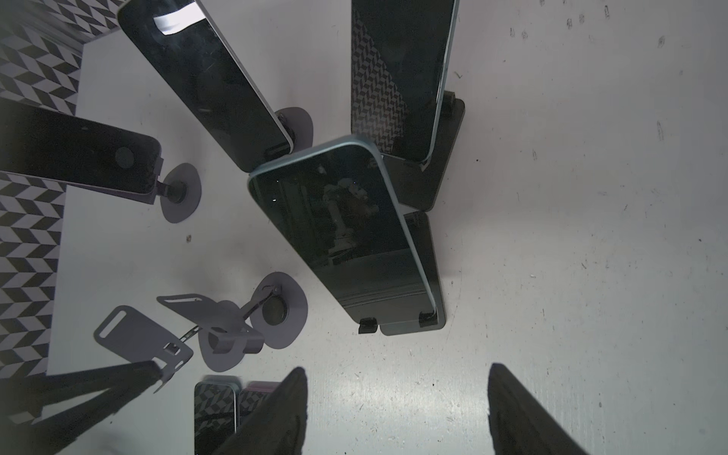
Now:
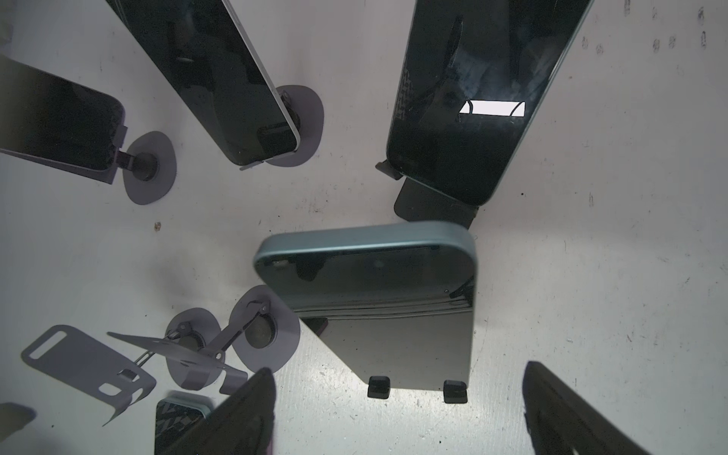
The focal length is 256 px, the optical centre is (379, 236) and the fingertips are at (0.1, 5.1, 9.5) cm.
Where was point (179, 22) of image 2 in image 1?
[199, 76]
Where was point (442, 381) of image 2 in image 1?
[418, 313]
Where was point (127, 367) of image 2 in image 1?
[172, 341]
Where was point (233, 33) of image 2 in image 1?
[235, 70]
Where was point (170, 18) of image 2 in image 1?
[192, 71]
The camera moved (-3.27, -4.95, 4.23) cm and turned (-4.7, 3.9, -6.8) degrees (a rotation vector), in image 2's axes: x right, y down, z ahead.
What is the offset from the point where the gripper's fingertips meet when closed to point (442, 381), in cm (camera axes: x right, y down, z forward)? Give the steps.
In image 1: (418, 313)
Lens distortion: small
Without the rotation = (418, 313) rotated by (4.7, -3.9, 6.8) degrees = (392, 293)
Parallax in y = 293 - 381 = -88 px
Pixels from centre = 293 - 236 = 57 px
Depth = (focal length * move down - pixels from centre * move ahead) / parallax = (256 * (-4.95) - 57 * 4.23) / (-88) = (-1267.2 - 241.11) / (-88) = -1508.31 / (-88) = 17.1 cm
Right of the camera ~ 4.2 cm
Down from the camera ~ 9.0 cm
From the fingertips = (right, down, depth) - fingertips = (4.2, 9.0, 17.1) - (0.1, 5.1, 9.5) = (4.1, 3.9, 7.6) cm
Would closing now pinch that exact spot? no
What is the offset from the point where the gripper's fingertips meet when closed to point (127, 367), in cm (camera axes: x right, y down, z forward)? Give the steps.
In image 1: (172, 341)
Lens distortion: small
Without the rotation = (172, 341) rotated by (4.7, -3.9, 6.8) degrees = (137, 296)
Parallax in y = 296 - 367 = -71 px
Pixels from centre = 296 - 236 = 60 px
Depth = (focal length * move down - pixels from centre * move ahead) / parallax = (256 * (-4.95) - 60 * 4.23) / (-71) = (-1267.2 - 253.8) / (-71) = -1521 / (-71) = 21.4 cm
Right of the camera ~ -21.4 cm
Down from the camera ~ 10.3 cm
From the fingertips = (right, down, depth) - fingertips = (-21.4, 10.3, 21.4) - (0.1, 5.1, 9.5) = (-21.5, 5.2, 11.9) cm
Would closing now pinch that exact spot? no
